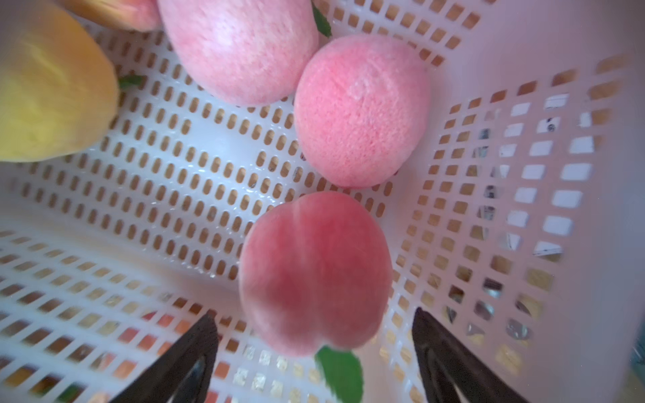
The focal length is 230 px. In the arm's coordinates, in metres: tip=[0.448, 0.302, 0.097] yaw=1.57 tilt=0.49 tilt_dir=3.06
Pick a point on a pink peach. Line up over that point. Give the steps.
Pink peach: at (314, 272)
Where the gripper would land: (317, 324)
Error right in the image ≈ -0.001 m
Error up in the image ≈ 0.021 m
Image right, in the arm's axes = (cos(yaw), sin(yaw)) = (cos(1.57), sin(1.57)) = (0.001, 1.000)
Image up, in the arm's axes = (-sin(yaw), cos(yaw)) = (-1.000, 0.001)
Move = error right × image right + error up × image up = -0.001 × (0.001, 1.000) + 0.021 × (-1.000, 0.001) = (-0.021, -0.001) m
Target = tip + move = (0.448, 0.302) + (-0.021, -0.001) = (0.427, 0.301) m
Distance to move = √((-0.021)² + (-0.001)²) = 0.021 m
Lined up to begin with (within 0.02 m)? 0.021 ≥ 0.02, so no
